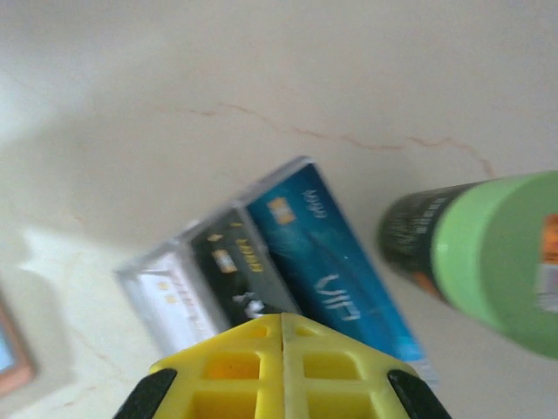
real distance point 348,153 to point 452,36: 8.8 cm
real distance point 55,331 to point 220,48: 19.2 cm
real distance point 112,226 to point 158,39: 11.2 cm
lens-to-point 256,99 distance: 19.5 cm
measured depth of point 452,36: 19.0 cm
depth to point 158,39: 19.8 cm
point 55,331 camera distance: 20.0 cm
range to point 112,226: 19.9 cm
